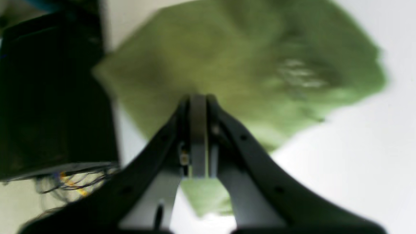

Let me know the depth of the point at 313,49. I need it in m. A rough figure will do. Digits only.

0.19

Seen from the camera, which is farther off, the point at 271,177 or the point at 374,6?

point at 374,6

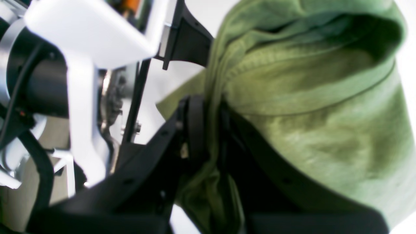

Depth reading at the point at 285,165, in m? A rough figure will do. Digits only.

0.06

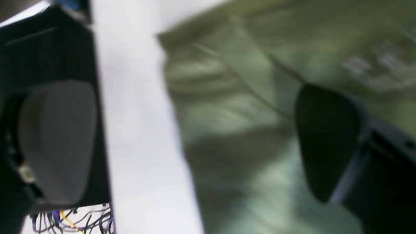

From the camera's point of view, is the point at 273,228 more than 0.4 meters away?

No

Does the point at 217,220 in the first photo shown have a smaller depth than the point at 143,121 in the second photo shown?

Yes

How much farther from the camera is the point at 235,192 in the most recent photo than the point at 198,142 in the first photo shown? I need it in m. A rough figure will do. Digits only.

0.11

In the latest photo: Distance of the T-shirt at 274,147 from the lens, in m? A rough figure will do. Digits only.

0.20

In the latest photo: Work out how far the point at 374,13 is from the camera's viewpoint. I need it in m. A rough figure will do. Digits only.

0.20

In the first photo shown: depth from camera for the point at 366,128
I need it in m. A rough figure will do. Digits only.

0.20

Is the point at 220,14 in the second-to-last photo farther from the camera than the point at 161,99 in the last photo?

Yes

